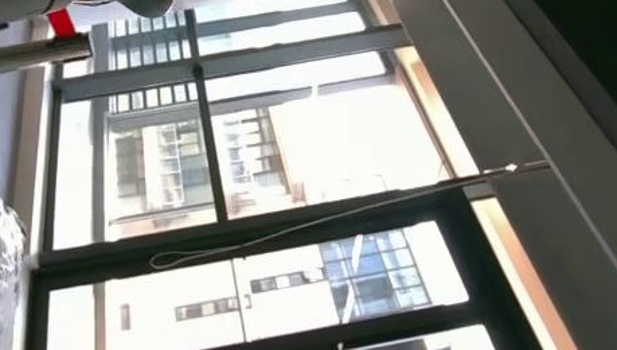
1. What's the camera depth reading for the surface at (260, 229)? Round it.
2.8 meters.
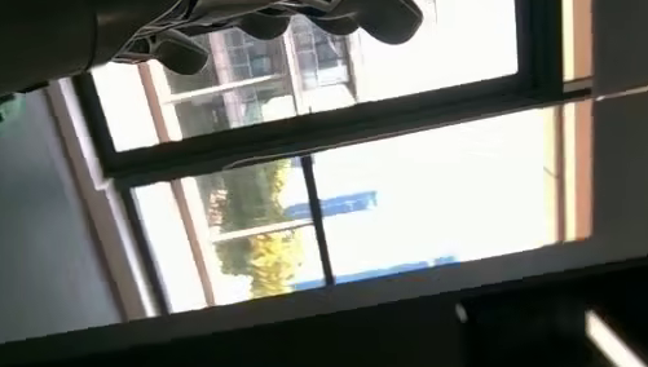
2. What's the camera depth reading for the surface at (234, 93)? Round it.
2.5 meters.
